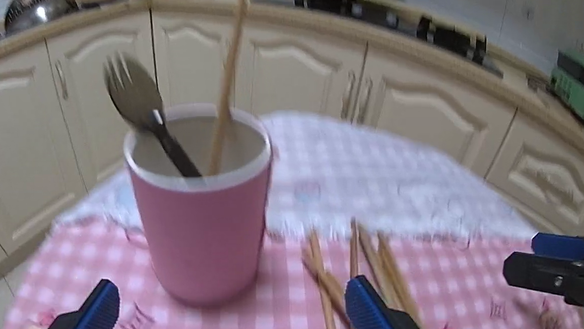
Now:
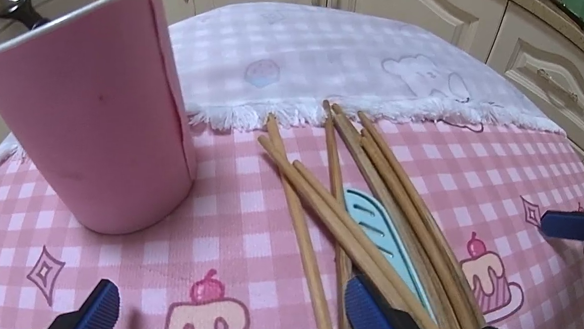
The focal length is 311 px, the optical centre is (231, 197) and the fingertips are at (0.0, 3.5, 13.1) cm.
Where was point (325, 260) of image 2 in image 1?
out of view
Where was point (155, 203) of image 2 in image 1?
[234, 288]
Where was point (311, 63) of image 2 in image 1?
[344, 186]
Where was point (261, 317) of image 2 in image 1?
out of view
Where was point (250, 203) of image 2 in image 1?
[295, 293]
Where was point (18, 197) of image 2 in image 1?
[106, 257]
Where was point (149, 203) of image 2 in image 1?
[230, 287]
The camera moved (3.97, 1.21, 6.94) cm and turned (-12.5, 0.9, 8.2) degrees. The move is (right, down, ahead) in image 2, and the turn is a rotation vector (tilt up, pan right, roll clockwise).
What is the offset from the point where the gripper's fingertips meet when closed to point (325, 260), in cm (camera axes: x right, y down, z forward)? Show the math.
Same point in image 1: out of view, so can't triangulate
Estimated depth ≈ 13.6 cm
Right of the camera ≈ 4.3 cm
Down from the camera ≈ 2.8 cm
Offset = (right, down, depth) − fingertips = (4.3, 2.8, 13.6) − (0.0, 3.5, 13.1) = (4.3, -0.7, 0.5) cm
Between the fingers? maybe
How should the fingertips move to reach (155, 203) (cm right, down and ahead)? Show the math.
Same point in image 1: (234, 288)
Lens distortion: small
With the camera's turn undone = (234, 288) rotated by (12.5, -0.9, -8.2) degrees = (237, 217)
Parallax in x = 237 − 155 = 82 px
Pixels from centre = 237 − 231 = 6 px
Depth = (focal length × move right − pixels from centre × move ahead) / parallax = (311 × 3.97 − 6 × 6.94) / 82 = (1234.67 − 41.64) / 82 = 1193.03 / 82 = 14.5 cm
Right of the camera = (x − centre x) × depth / focal length = (155 − 231) × 14.5 / 311 = -3.5 cm
Down from the camera = (y − centre y) × depth / focal length = (203 − 197) × 14.5 / 311 = 0.3 cm
Offset = (right, down, depth) − fingertips = (-3.5, 0.3, 14.5) − (0.0, 3.5, 13.1) = (-3.5, -3.2, 1.4) cm
Between the fingers? no
